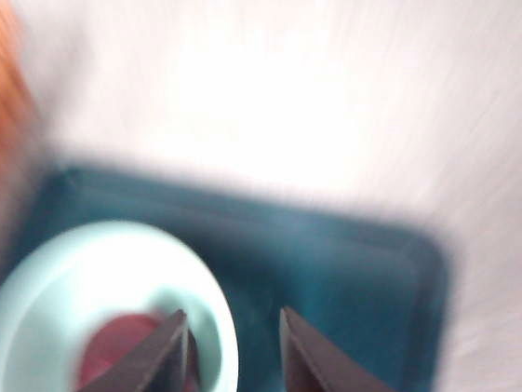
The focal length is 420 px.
The gripper's remaining advance to be level with the bowl at pixel column 67, row 308 is 9 centimetres.
The Euclidean distance from the gripper fingertips to the plum at pixel column 127, row 358 is 4 centimetres.
